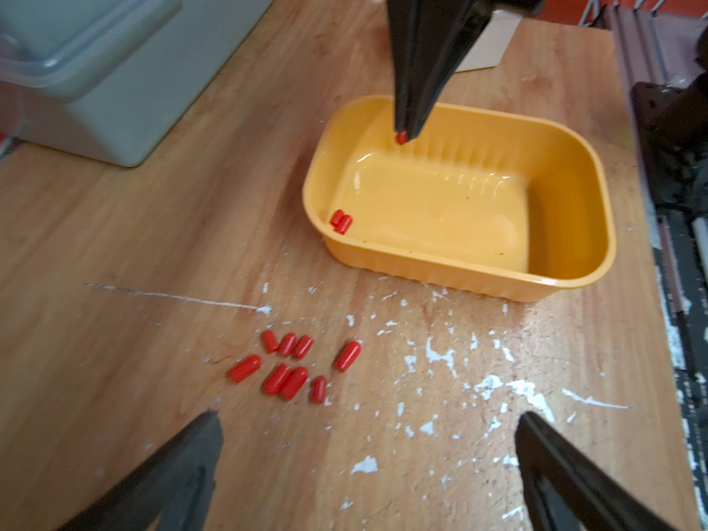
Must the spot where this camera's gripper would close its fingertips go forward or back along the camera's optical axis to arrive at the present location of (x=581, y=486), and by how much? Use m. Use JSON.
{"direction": "back", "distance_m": 0.032}

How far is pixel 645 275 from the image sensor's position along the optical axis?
276mm

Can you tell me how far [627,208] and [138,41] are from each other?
0.524 metres

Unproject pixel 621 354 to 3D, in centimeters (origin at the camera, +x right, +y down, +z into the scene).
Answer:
(22.7, 7.1, 24.6)

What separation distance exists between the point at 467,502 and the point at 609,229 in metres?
0.211

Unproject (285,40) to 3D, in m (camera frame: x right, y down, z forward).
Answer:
(-0.103, -0.322, 0.448)

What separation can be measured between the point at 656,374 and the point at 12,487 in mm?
489

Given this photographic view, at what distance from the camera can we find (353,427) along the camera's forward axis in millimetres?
227

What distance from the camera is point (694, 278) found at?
0.275 m

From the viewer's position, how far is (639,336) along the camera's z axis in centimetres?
25.2

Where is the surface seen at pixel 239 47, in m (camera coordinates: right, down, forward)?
(-0.170, -0.306, 0.441)

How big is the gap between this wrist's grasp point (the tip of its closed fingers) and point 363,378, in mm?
150

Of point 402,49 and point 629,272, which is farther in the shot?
point 629,272

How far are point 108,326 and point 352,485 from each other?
0.775 ft

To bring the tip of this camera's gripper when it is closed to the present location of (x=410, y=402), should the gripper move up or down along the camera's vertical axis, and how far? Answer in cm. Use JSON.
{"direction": "down", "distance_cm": 5.2}

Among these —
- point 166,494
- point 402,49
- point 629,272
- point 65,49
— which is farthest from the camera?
point 629,272

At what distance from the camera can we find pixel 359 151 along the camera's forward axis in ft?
1.097

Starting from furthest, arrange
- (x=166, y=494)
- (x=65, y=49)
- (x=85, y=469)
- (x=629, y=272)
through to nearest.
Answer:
(x=629, y=272) → (x=65, y=49) → (x=85, y=469) → (x=166, y=494)

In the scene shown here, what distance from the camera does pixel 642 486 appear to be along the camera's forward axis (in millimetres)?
208

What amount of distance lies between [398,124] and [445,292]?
149 millimetres

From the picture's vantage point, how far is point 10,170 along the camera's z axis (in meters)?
0.339

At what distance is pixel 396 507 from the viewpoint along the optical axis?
0.207 m

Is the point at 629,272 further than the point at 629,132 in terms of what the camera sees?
No

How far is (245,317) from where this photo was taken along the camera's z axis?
26.5 centimetres

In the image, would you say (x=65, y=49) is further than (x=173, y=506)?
Yes

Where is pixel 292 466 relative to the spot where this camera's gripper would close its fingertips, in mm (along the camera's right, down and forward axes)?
(-47, 86, 121)

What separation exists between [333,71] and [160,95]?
21.9 centimetres
